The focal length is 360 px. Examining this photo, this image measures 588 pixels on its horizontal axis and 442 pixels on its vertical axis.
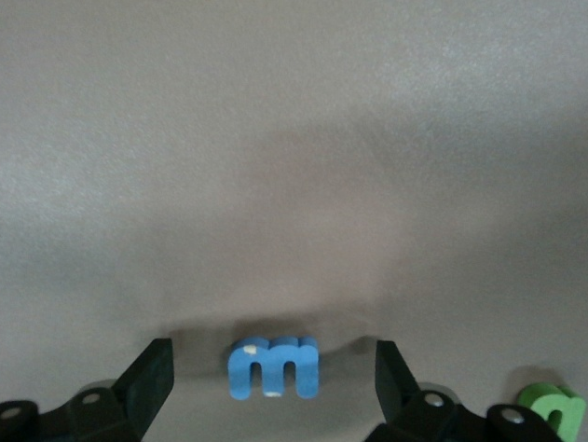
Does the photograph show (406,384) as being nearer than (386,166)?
Yes

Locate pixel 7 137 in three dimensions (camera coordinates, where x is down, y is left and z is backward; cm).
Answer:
(-3.1, 10.8, -13.6)

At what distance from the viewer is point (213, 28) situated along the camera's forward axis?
13.1cm

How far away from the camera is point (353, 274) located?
14.7 cm

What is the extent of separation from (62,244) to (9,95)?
0.190 ft

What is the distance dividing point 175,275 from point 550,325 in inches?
6.28

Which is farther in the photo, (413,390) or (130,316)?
(130,316)

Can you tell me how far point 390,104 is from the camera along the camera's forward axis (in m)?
0.136

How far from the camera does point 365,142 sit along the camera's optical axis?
0.138 metres

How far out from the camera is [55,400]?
15.4 cm

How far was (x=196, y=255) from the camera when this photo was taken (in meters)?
0.144

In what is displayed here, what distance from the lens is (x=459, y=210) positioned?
14.3 centimetres

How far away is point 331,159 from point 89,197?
9.5 centimetres

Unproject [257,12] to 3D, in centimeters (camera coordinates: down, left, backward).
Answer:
(-7.5, 1.3, -13.0)

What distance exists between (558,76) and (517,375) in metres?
0.124

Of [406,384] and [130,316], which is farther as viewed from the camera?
[130,316]

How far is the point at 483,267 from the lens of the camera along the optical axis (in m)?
0.147
